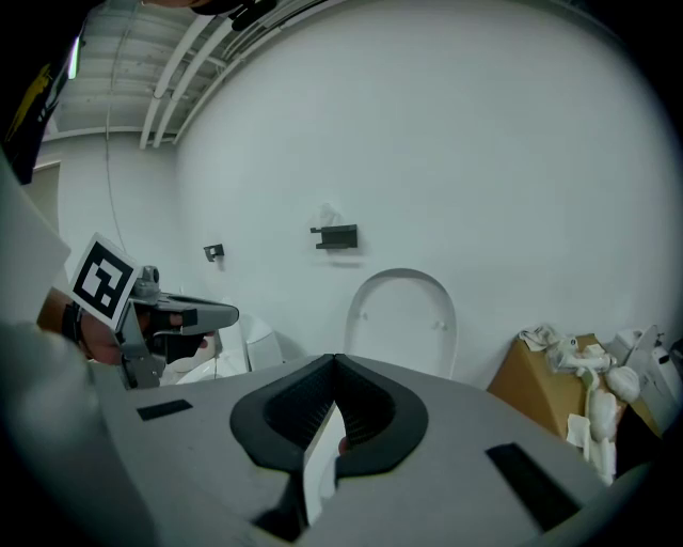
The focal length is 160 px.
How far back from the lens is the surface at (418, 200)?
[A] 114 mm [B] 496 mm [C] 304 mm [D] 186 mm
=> [B] 496 mm
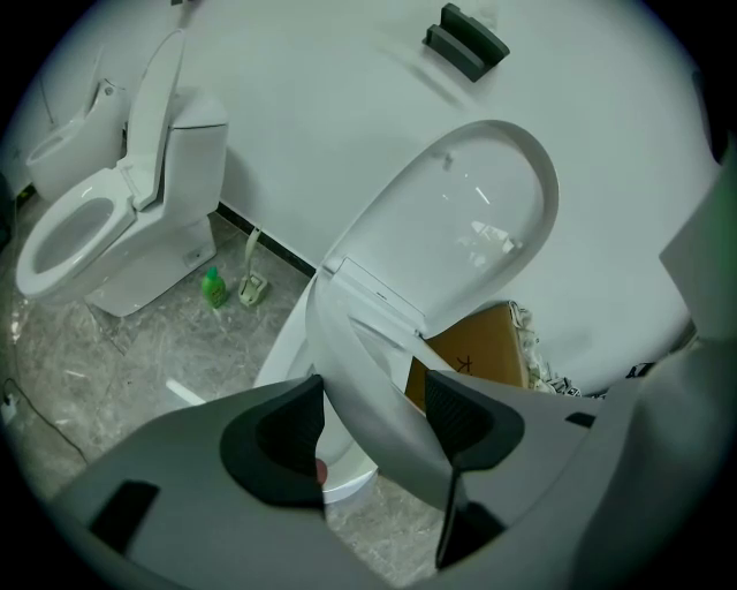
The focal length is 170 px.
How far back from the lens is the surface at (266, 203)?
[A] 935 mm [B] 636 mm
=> [B] 636 mm
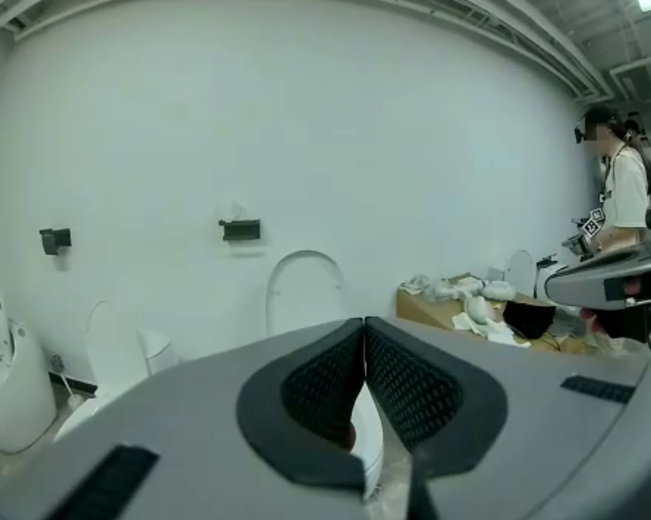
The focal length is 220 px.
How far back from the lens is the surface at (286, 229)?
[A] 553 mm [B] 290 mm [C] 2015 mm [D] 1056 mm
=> [D] 1056 mm
